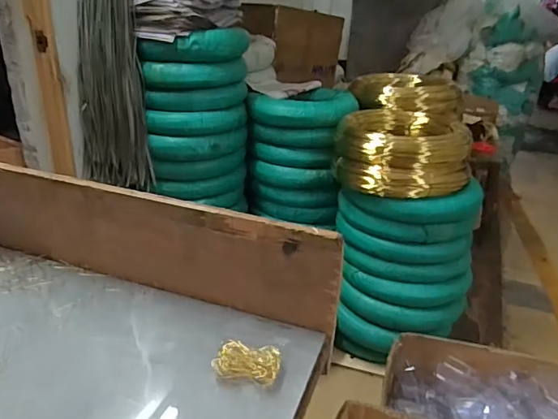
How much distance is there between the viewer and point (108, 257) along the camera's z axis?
2.394ft

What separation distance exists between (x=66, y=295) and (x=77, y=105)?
110.6 cm

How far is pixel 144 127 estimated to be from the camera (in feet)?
5.368

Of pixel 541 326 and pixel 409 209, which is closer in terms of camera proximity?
pixel 409 209

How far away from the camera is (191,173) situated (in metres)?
1.722

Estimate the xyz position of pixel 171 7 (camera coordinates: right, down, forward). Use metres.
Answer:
(-0.343, -0.644, 1.543)

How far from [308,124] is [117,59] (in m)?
0.676

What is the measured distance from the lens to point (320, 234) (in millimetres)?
577

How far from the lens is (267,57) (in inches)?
84.67

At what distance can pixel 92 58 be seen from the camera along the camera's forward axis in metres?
1.556

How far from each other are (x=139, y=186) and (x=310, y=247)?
48.54 inches

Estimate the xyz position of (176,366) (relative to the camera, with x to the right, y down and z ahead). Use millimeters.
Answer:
(-121, 185, 568)

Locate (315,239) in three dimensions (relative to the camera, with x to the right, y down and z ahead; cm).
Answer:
(4.4, 3.5, 58.1)

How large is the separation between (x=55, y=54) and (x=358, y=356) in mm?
1409

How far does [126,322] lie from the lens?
633 millimetres

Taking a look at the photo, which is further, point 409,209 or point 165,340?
point 409,209

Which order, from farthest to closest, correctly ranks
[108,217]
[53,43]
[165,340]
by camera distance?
[53,43], [108,217], [165,340]

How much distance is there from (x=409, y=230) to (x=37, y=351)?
123.9cm

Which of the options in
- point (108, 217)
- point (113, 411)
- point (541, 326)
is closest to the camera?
point (113, 411)

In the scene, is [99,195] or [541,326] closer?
[99,195]

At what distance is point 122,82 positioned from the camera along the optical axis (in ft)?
5.204

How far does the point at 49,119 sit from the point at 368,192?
1.075 metres

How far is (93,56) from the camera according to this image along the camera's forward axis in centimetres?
155.4
